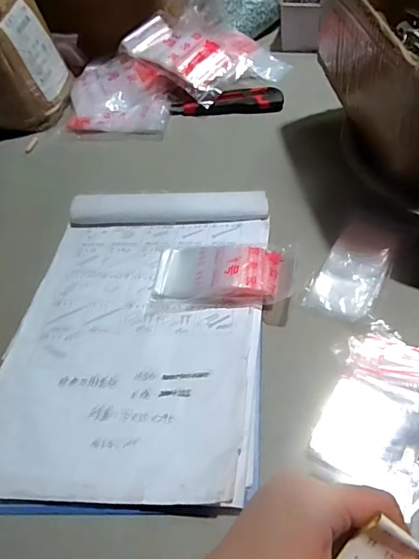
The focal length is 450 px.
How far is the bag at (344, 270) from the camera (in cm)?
41.8
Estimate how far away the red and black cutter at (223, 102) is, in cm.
61.9
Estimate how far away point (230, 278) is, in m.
0.408
